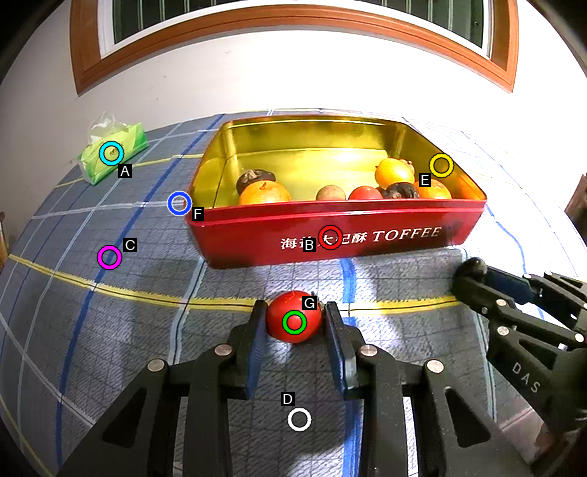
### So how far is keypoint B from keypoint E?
Around 6.5 inches.

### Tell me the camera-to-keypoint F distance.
Around 8.1 inches.

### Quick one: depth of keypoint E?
Around 7.6 inches.

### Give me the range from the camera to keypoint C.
Around 6.3 inches.

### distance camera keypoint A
Around 10.4 inches.

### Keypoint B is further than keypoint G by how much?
Around 1.5 inches.

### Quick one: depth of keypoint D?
Around 3.6 inches.

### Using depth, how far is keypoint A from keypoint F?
Around 9.2 inches.

